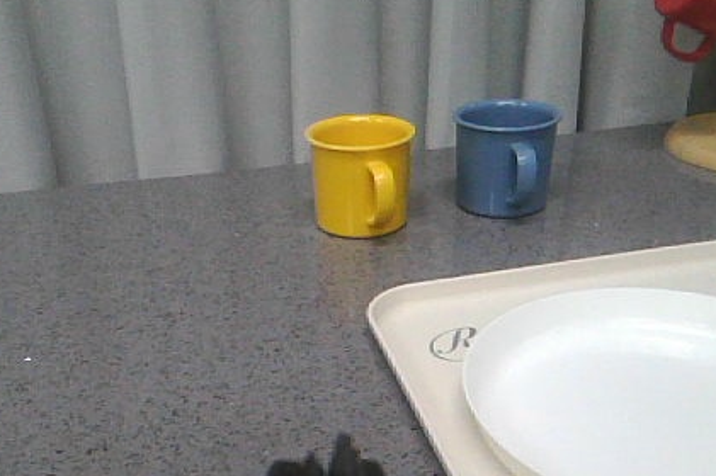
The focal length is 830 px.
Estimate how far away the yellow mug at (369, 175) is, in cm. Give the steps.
Real size ≈ 6.7 cm
Edge pixels: (313, 175), (409, 175)
Size in the image = 409 - 313 = 96 px
Depth = focal length · real size / size in the image = 830 · 6.7 / 96 = 57.9 cm
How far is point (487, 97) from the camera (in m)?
0.76
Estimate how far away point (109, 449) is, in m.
0.39
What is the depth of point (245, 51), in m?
0.70
